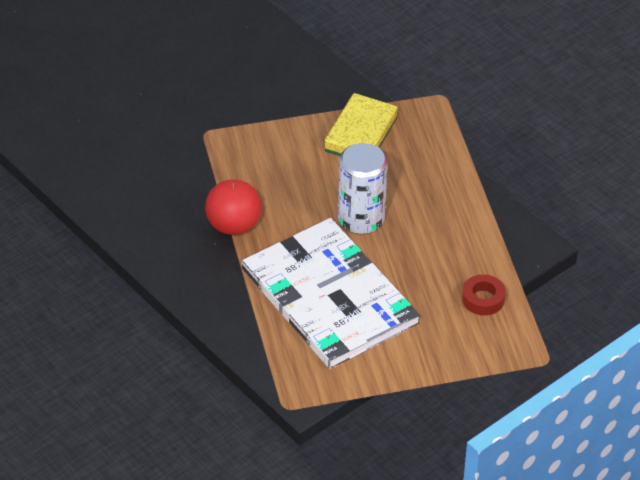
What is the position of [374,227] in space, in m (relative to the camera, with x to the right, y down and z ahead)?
(0.076, -0.018, 3.404)

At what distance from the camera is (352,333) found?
3.264 meters

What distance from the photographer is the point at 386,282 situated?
332.7 cm

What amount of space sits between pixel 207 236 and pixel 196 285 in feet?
0.305

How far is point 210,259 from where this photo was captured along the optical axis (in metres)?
3.375

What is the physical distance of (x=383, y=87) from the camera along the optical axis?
16.005 feet

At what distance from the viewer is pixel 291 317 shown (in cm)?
328.3

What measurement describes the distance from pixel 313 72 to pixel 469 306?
0.516 meters

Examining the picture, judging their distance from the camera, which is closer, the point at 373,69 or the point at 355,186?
the point at 355,186

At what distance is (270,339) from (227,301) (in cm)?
9.0

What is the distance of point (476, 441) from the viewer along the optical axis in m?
2.798

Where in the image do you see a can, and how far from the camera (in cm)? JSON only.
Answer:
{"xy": [362, 188], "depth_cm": 333.9}

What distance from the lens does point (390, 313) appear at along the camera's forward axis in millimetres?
3289

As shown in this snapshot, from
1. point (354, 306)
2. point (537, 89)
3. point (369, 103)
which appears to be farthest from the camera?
point (537, 89)

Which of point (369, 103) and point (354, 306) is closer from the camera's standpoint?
point (354, 306)

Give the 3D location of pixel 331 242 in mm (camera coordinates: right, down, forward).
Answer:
(16, 3, 3376)

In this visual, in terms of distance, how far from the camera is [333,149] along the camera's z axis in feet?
11.514

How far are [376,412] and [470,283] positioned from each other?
1.020m
